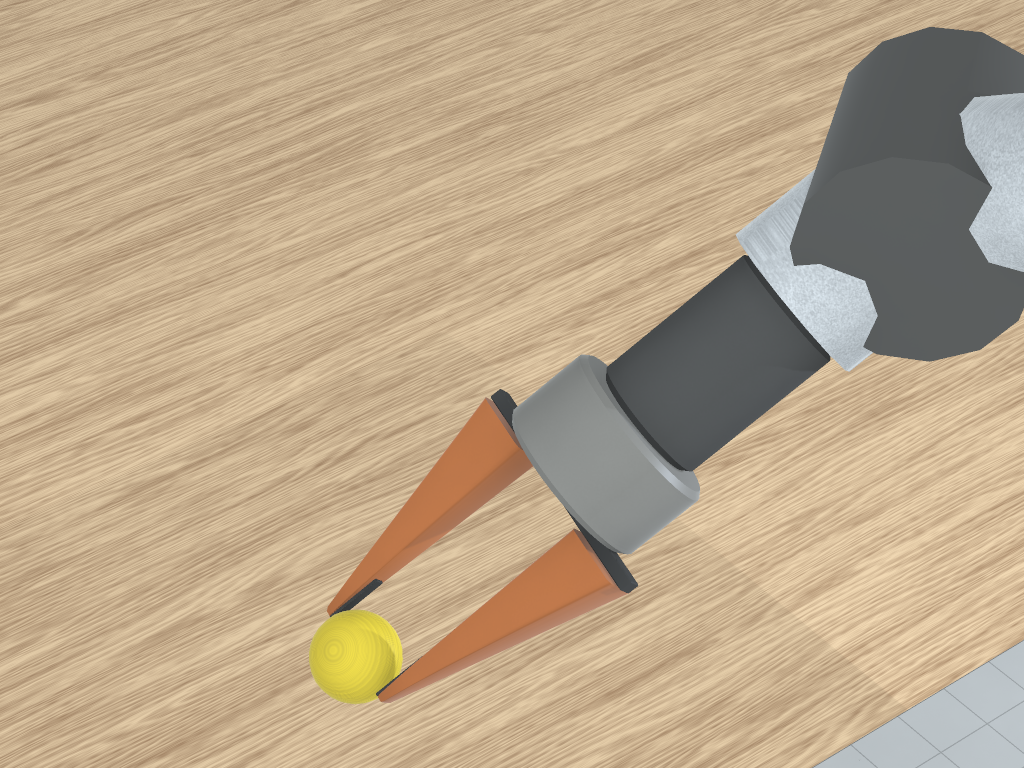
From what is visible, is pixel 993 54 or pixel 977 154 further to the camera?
pixel 993 54

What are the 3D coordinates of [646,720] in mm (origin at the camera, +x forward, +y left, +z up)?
(2443, -149, -372)

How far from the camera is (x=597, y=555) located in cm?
89.7

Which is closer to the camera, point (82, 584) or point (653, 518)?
point (653, 518)

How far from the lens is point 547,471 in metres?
0.88

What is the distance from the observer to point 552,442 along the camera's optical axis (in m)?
0.88

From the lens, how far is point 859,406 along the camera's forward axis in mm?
2862

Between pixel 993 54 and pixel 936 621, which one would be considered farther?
pixel 936 621

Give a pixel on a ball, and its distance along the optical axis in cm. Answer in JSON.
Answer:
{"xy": [355, 656], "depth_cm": 91.6}

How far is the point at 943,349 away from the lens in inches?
33.92

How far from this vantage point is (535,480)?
277.7 cm

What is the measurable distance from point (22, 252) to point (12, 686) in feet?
2.97

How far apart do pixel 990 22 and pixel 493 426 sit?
2903 millimetres

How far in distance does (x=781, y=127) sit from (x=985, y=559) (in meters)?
1.01

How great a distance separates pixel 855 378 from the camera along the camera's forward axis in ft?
9.54

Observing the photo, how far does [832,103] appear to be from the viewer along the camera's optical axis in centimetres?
346.4

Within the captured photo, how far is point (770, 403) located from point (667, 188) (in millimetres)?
2429

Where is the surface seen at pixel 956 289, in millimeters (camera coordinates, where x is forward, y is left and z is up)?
(843, -170, 36)
